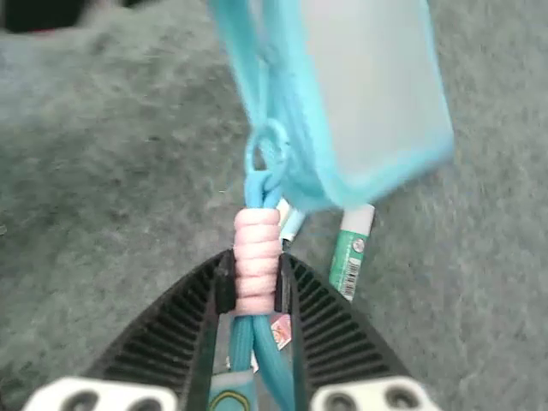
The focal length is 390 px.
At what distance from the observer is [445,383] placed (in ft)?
0.94

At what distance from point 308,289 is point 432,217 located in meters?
0.22

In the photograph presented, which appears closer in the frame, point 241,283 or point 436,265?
point 241,283

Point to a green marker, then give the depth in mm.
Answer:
[349,252], 278 mm

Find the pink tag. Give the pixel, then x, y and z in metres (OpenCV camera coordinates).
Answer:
(257,231), at (-0.009, 0.009, 0.135)

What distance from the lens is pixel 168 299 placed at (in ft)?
0.34

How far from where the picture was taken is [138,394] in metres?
0.07

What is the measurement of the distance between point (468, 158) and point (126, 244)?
0.28 m

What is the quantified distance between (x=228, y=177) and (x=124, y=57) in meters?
0.11

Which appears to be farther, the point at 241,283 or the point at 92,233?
the point at 92,233

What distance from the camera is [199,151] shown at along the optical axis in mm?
274

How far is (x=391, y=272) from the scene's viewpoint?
0.29 meters

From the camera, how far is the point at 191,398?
3.13 inches

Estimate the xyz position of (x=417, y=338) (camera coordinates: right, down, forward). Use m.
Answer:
(0.099, 0.098, 0.285)

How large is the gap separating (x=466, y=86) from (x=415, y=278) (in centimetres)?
18.0

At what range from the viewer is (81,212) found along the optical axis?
0.837 feet

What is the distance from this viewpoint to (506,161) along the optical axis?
342 millimetres

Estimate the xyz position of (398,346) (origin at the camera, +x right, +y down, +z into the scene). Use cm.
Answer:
(8.4, 10.2, 28.1)

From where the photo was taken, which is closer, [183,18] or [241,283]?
[241,283]
